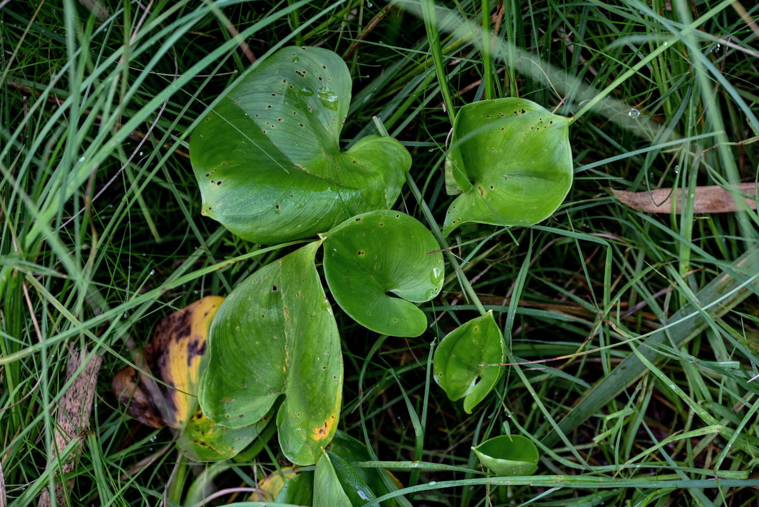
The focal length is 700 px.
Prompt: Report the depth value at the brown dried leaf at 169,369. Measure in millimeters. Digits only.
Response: 331

